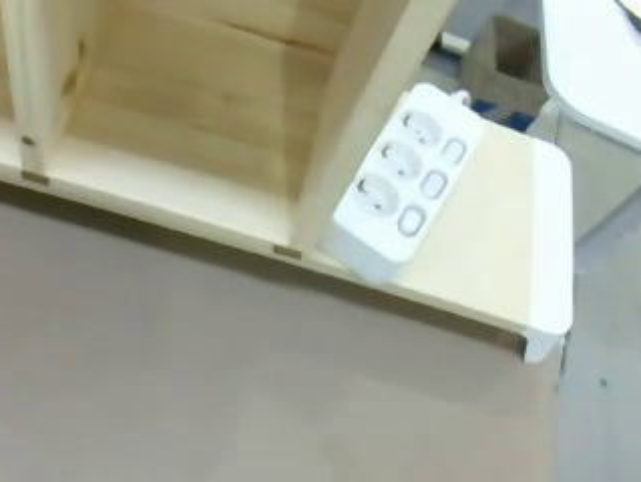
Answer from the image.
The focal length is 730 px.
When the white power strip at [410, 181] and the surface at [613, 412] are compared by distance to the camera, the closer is the white power strip at [410, 181].
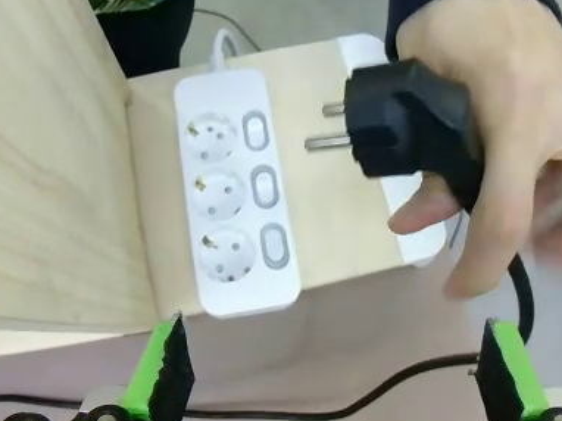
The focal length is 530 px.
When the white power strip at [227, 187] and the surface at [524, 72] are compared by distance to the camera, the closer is the surface at [524, 72].
